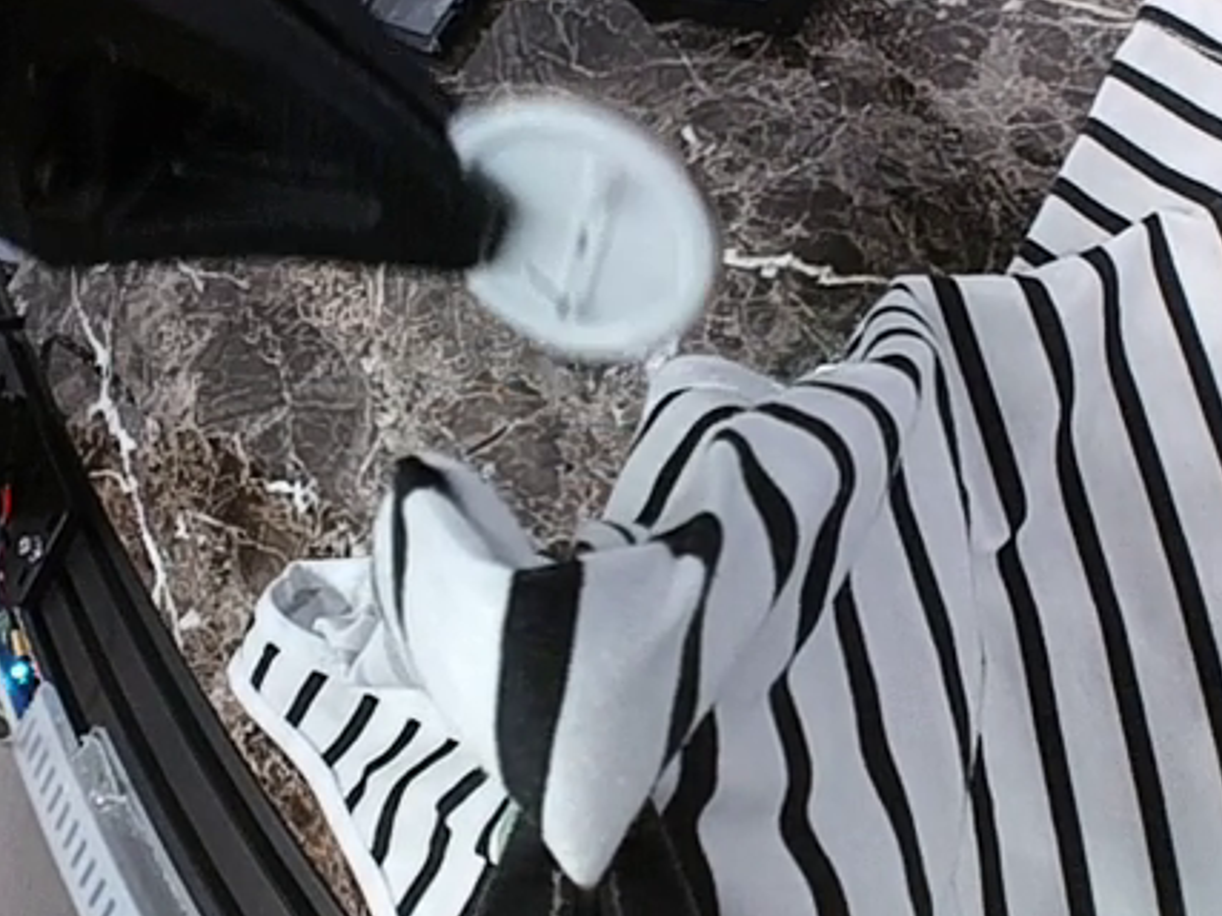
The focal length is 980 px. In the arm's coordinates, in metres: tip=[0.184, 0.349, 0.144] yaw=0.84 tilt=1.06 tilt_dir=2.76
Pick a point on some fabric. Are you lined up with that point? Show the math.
Fabric: at (1054, 656)
Where the gripper would land if lowered straight down: (896, 816)
Offset right in the image ≈ 0.038 m
Offset up in the image ≈ 0.029 m
Image right, in the arm's axes = (cos(yaw), sin(yaw)) = (cos(0.84), sin(0.84)) = (0.667, 0.745)
Image up, in the arm's axes = (-sin(yaw), cos(yaw)) = (-0.745, 0.667)
Move = offset right × image right + offset up × image up = 0.038 × (0.667, 0.745) + 0.029 × (-0.745, 0.667) = (0.004, 0.048) m
Goal = tip + move = (0.184, 0.349) + (0.004, 0.048) = (0.188, 0.397) m
Length of the move = √(0.004² + 0.048²) = 0.048 m
Lined up (within 0.02 m)? 0.048 ≥ 0.02, so no
